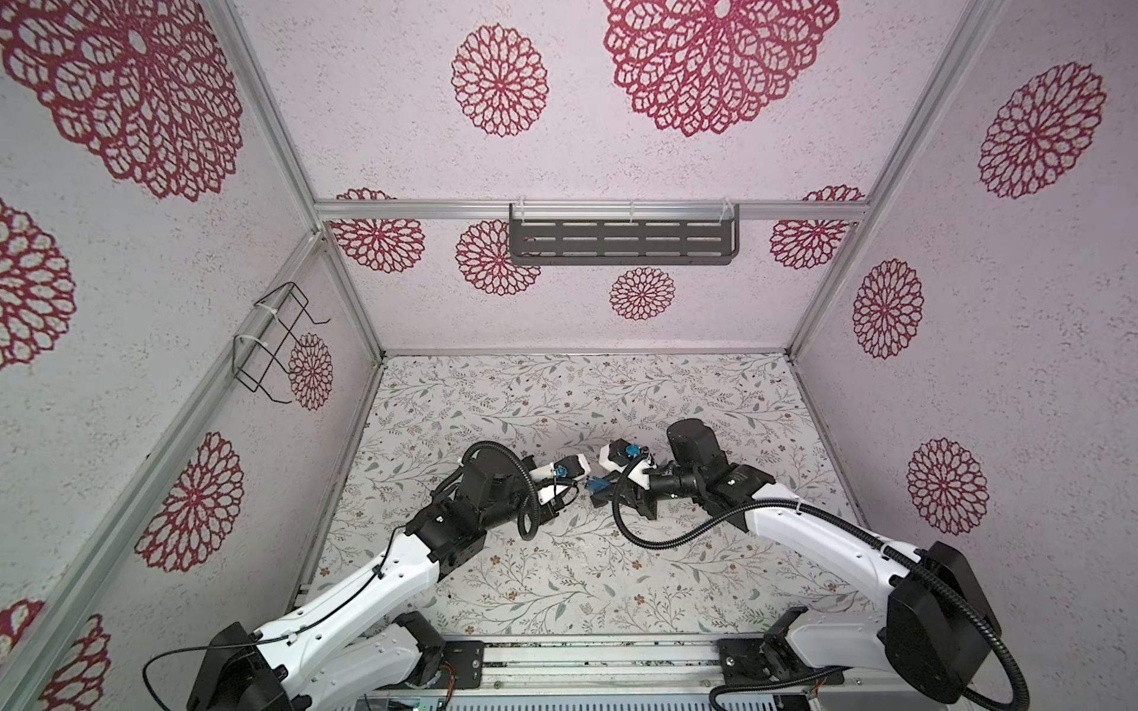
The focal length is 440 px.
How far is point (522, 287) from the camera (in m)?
1.122
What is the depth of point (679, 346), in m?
1.281
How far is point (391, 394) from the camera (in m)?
1.144
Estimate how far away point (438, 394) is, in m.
1.143
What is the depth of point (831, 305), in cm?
112.3
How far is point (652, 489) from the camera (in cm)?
69.6
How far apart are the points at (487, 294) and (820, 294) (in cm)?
84.7
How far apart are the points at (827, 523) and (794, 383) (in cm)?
75.1
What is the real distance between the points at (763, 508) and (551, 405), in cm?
64.3
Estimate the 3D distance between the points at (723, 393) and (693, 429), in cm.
56.6
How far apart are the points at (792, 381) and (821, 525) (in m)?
0.753
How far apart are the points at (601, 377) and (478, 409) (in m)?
0.335
